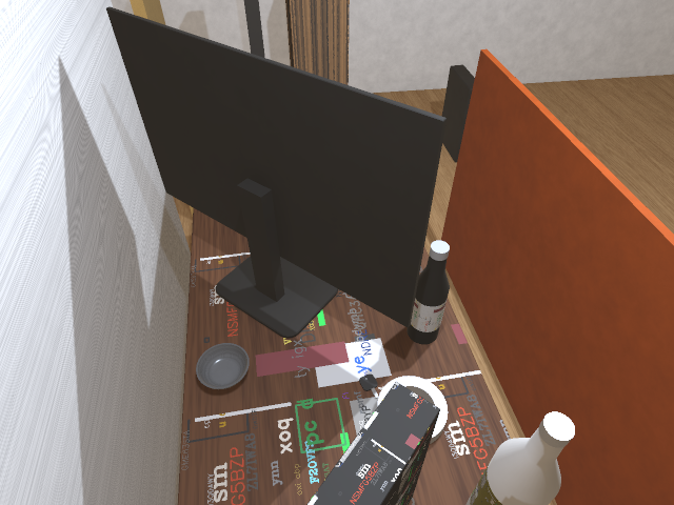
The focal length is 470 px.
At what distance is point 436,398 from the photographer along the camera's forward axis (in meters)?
0.795

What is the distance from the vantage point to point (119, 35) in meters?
0.793

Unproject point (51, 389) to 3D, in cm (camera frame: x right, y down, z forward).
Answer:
(-39.0, 18.8, 64.5)

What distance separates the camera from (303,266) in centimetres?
86.8

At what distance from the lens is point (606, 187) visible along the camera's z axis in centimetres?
98.6

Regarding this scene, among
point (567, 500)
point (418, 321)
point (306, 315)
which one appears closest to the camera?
point (418, 321)

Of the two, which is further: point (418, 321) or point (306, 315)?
point (306, 315)

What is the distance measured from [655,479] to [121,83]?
1489mm

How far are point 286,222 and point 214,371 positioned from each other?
303 mm

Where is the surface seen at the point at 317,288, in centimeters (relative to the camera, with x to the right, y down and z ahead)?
(-4.1, 7.6, 98.6)

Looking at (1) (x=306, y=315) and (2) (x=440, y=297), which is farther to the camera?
(1) (x=306, y=315)

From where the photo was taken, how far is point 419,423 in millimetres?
499

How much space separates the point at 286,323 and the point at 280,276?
9.3 cm

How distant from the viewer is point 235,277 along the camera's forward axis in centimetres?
101.0

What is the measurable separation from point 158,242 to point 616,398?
3.973ft

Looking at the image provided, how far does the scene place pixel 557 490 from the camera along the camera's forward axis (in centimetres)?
53.5

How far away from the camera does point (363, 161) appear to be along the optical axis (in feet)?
2.035

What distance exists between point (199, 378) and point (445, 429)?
427 millimetres

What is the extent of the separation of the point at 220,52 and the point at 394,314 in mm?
477

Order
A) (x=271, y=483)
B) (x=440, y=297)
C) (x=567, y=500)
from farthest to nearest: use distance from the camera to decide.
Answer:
(x=567, y=500) → (x=440, y=297) → (x=271, y=483)

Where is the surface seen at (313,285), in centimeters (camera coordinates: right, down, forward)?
(-5.0, 7.0, 99.2)

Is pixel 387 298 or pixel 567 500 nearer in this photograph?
pixel 387 298

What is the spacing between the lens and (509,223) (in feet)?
4.633
